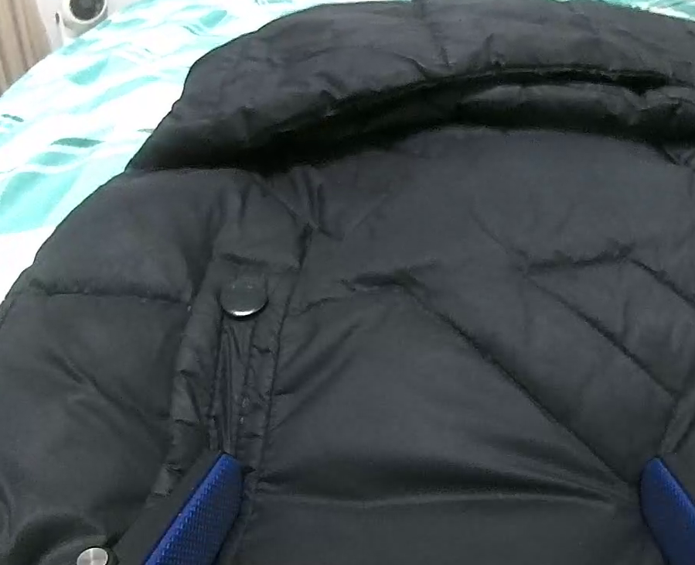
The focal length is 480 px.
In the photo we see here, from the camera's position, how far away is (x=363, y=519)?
0.086 metres

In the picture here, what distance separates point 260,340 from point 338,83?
114mm

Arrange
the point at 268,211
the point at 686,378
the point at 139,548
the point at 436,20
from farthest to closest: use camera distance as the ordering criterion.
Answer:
the point at 436,20 → the point at 268,211 → the point at 686,378 → the point at 139,548

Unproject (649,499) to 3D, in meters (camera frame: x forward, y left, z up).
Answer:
(0.077, -0.062, -0.045)

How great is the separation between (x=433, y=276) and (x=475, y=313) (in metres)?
0.017

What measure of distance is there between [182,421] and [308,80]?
0.142m

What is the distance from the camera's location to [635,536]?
74 millimetres

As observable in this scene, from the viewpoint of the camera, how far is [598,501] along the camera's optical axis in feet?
0.263

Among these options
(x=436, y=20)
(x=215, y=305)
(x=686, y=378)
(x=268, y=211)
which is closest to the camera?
(x=686, y=378)

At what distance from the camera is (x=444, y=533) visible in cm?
8.0

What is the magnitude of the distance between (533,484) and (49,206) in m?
0.266

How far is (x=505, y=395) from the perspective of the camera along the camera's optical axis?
9.8 cm

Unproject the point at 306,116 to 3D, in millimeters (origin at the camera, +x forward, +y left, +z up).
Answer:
(176, 17, 64)

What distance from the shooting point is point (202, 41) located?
0.473 m

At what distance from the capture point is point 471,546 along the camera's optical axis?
3.05 inches

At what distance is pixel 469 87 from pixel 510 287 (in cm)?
10.4

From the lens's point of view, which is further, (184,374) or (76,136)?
(76,136)

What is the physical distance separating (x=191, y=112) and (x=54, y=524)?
0.161 metres

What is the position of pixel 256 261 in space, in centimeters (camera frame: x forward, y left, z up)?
(14.1, 2.7, 0.7)

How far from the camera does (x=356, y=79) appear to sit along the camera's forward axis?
0.181 meters

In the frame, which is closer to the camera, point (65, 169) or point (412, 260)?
point (412, 260)

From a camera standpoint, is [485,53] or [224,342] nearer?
[224,342]

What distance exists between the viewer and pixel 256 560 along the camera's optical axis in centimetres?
8.2
